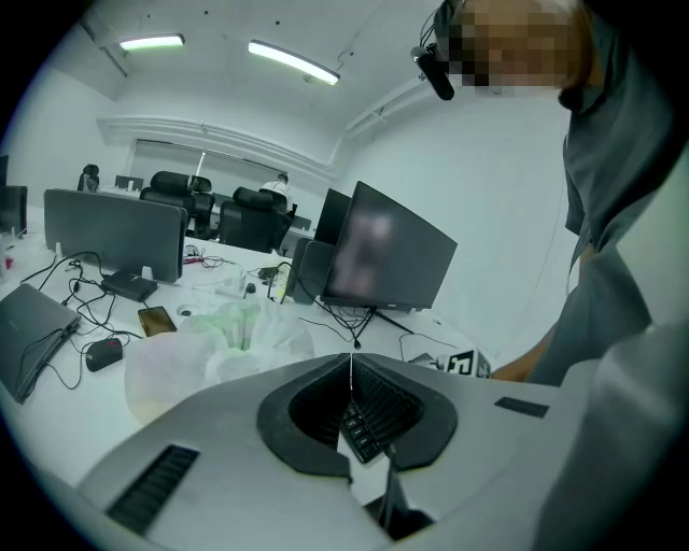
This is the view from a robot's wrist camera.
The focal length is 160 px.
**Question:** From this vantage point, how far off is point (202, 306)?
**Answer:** ~0.39 m

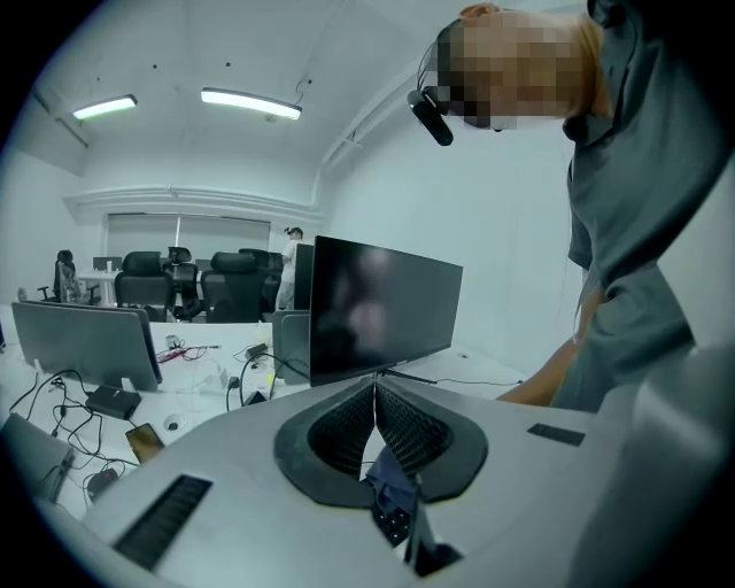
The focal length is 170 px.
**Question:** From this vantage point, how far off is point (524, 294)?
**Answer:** ~0.74 m

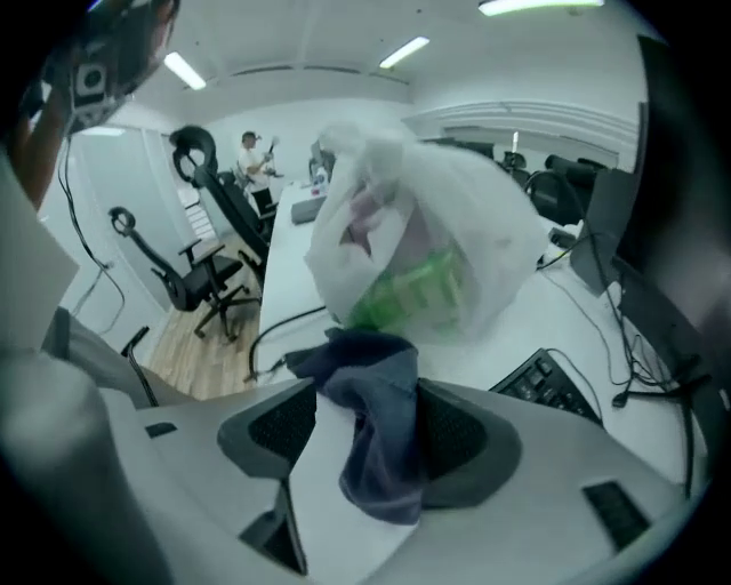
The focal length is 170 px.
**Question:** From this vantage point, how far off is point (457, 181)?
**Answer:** ~0.09 m

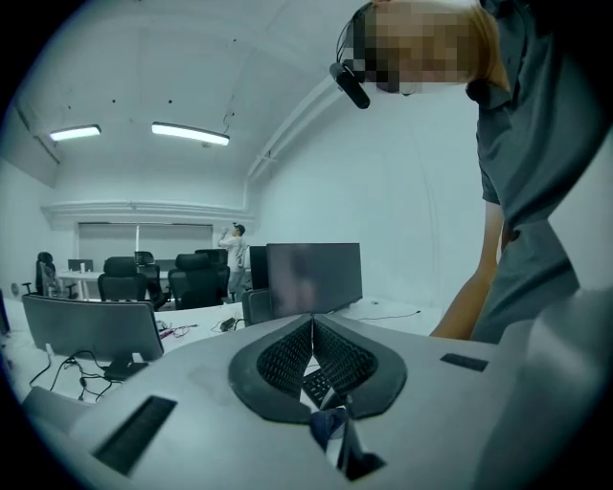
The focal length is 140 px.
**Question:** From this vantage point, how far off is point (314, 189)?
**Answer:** ~1.80 m

